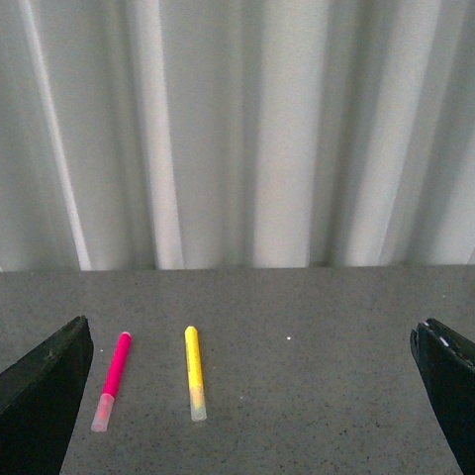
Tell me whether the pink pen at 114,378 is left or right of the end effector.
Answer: Left
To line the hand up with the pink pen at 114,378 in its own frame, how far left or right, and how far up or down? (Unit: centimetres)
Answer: Left by 12.2 cm, down by 28.5 cm
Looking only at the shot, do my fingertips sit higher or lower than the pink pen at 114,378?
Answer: Higher
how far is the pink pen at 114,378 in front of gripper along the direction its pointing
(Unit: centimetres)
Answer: Approximately 23.1 cm
